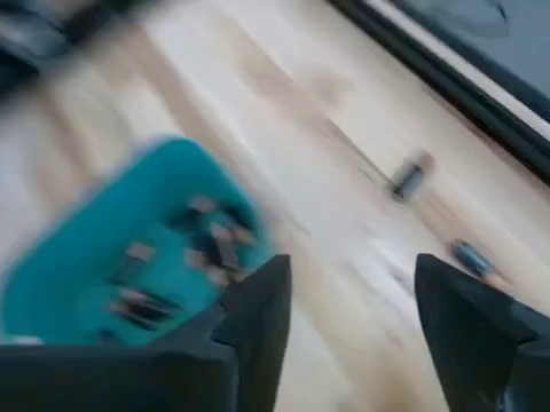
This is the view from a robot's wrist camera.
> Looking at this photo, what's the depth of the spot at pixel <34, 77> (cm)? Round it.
~53cm
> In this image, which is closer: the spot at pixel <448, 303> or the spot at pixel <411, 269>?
the spot at pixel <448, 303>
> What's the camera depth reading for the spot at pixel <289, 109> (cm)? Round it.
~39cm
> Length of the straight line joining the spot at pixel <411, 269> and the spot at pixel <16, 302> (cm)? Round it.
~32cm
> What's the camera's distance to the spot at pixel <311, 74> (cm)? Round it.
~40cm
